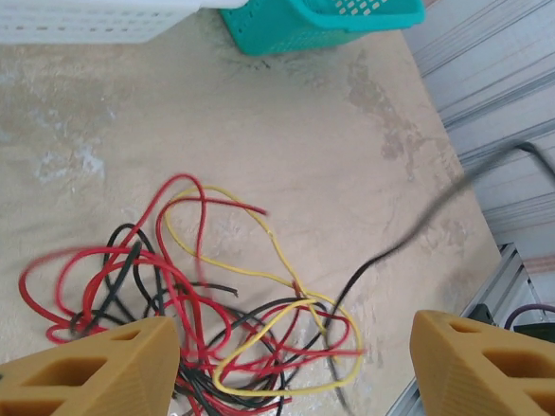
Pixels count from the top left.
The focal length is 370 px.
Which edge of the photo, left or right, is the white basket at (48, 2) nearer to? -> left
Looking at this photo's reflection in a mirror, which side of the picture is the white basket at (48, 2) on, right or left? -> right
